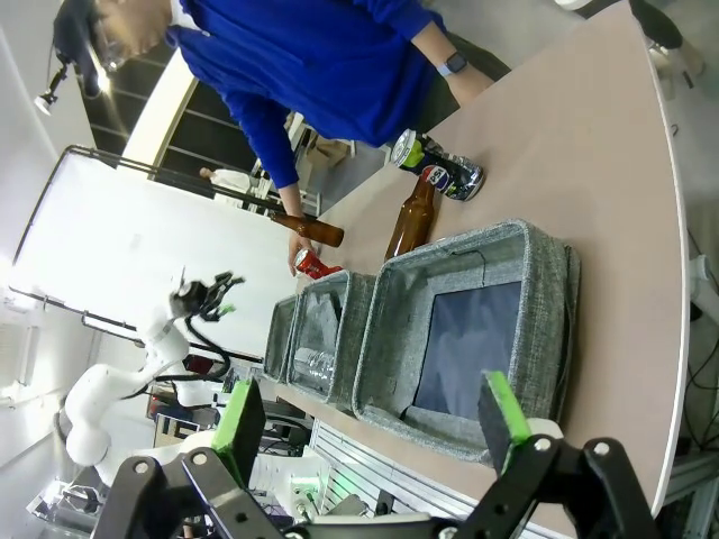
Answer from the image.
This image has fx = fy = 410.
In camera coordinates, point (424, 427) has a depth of 49.3 cm.
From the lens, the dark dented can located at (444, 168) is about 54.0 cm away.
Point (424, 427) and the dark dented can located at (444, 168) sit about 34.5 cm from each other.
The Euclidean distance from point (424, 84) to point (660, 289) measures 67.6 cm.
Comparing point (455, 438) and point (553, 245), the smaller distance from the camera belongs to point (553, 245).
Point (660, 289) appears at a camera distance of 27.5 cm.
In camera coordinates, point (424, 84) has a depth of 79.3 cm.
